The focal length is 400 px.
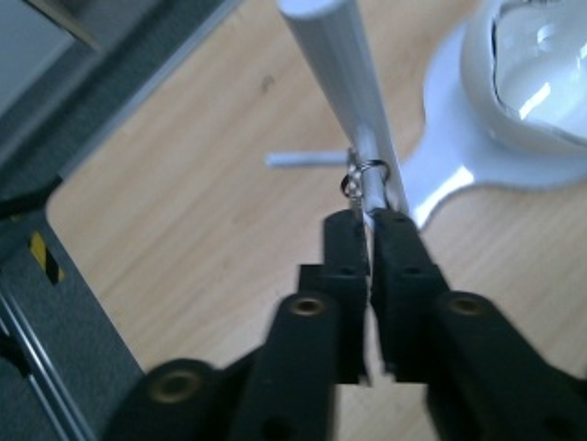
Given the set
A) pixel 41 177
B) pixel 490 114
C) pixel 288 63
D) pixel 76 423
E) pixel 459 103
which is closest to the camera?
pixel 490 114

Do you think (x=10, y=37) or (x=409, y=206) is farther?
(x=10, y=37)

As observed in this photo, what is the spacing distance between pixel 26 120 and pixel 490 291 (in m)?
1.554

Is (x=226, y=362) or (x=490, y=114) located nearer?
(x=490, y=114)

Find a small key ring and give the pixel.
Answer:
(362, 169)

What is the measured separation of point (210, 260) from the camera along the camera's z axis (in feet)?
1.279

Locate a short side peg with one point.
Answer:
(305, 158)

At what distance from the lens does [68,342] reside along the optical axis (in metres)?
1.193

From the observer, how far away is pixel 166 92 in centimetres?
44.4

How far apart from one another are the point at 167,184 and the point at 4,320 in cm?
119.9

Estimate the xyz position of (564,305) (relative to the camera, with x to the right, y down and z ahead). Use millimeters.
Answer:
(206, 65, 287)

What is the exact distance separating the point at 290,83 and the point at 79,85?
3.921 feet

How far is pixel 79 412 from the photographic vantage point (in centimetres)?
114.0

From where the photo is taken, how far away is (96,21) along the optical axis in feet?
4.456

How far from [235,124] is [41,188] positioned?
1.177m

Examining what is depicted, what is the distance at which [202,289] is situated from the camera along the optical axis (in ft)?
1.267

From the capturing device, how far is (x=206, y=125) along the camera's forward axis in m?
0.419

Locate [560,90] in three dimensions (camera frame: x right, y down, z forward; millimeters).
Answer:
(214, -104, 302)

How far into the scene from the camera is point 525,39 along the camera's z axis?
0.301 metres
